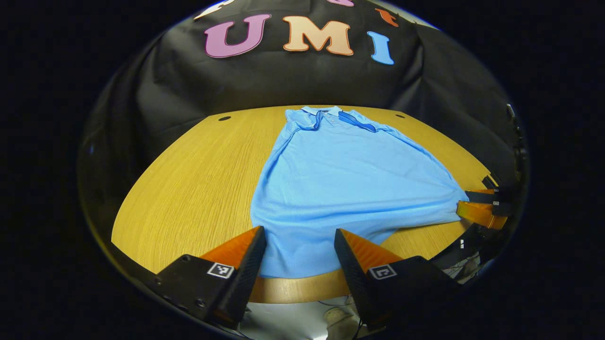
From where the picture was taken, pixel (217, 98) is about 0.550 m away.
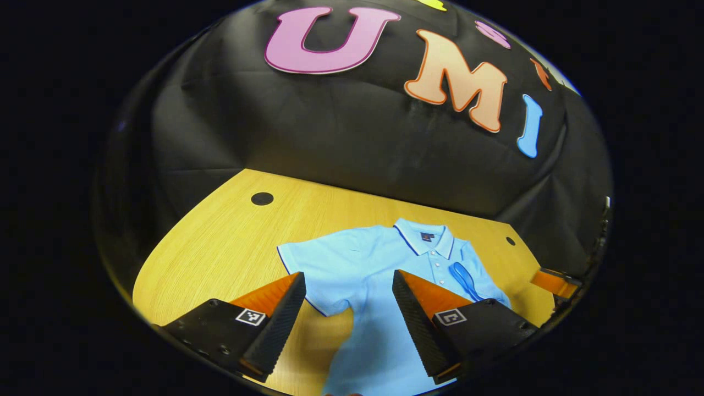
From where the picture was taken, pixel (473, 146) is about 0.389 m away.
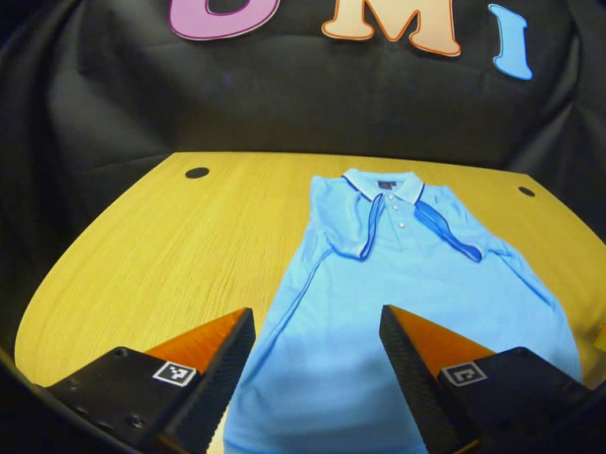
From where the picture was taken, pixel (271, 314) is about 0.235 m away.
